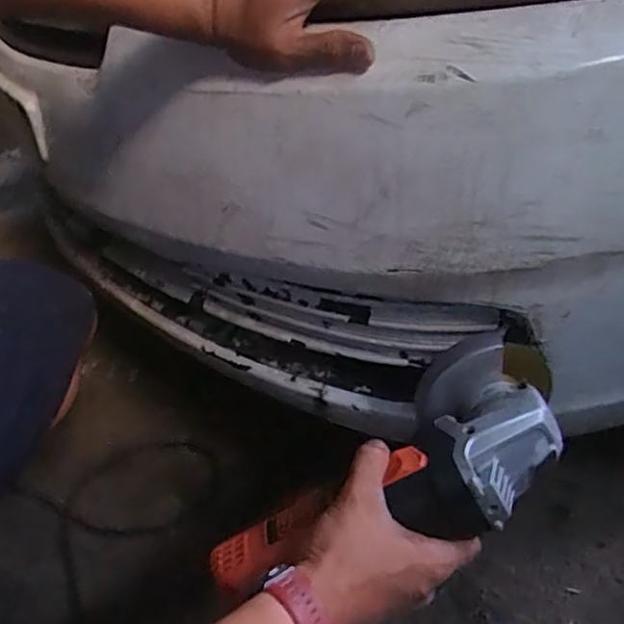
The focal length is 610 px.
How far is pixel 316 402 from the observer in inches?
22.39

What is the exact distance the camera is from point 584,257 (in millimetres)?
409

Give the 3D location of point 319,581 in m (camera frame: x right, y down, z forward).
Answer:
(0.004, 0.154, 0.350)

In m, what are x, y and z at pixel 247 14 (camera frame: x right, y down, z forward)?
(-0.043, -0.198, 0.409)

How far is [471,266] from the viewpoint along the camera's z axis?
41.5 centimetres

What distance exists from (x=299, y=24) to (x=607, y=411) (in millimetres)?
393

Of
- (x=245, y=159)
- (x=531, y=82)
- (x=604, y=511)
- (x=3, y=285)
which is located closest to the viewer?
(x=531, y=82)

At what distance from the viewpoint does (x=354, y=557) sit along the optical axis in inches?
14.22

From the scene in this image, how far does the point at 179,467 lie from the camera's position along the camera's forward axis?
864mm

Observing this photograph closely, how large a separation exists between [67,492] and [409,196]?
662 millimetres

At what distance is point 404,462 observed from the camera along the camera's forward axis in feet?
1.349

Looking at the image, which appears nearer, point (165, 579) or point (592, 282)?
point (592, 282)

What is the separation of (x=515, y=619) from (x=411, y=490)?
354 mm

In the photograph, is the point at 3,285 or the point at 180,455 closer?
the point at 3,285

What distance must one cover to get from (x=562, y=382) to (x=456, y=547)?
159 mm

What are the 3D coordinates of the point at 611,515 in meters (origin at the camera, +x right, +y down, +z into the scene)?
(0.358, 0.243, 0.731)

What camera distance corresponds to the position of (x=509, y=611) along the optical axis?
0.653 m

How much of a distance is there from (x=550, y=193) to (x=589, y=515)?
0.507 metres

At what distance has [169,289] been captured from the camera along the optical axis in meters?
0.669

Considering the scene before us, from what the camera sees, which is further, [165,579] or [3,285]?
[165,579]

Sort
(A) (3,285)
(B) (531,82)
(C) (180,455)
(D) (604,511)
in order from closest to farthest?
(B) (531,82), (A) (3,285), (D) (604,511), (C) (180,455)

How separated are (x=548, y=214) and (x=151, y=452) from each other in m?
0.671

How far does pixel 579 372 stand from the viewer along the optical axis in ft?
1.552
